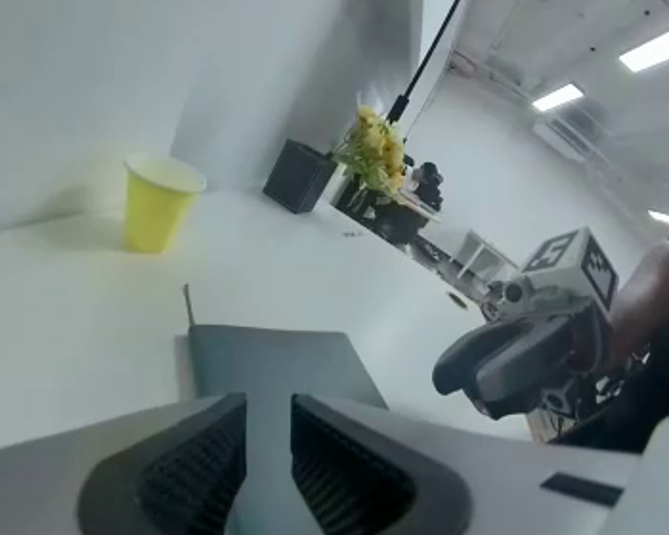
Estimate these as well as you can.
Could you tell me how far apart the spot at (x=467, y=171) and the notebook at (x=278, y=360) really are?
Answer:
About 544.3 cm
